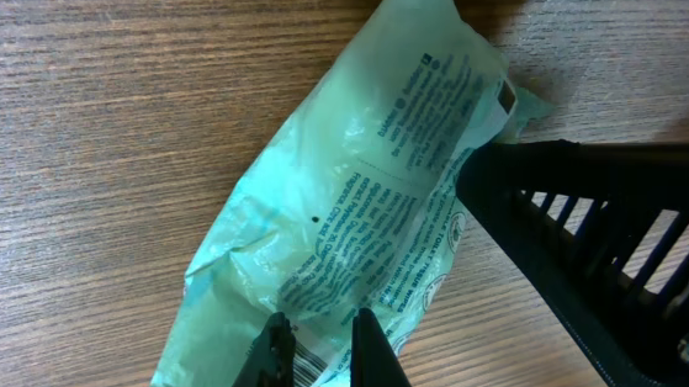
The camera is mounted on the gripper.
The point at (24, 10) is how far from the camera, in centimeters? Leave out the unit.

8

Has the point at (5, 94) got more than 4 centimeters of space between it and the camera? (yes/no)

Yes.

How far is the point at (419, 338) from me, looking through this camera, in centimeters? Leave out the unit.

17

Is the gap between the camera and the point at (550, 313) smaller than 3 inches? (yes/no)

No.

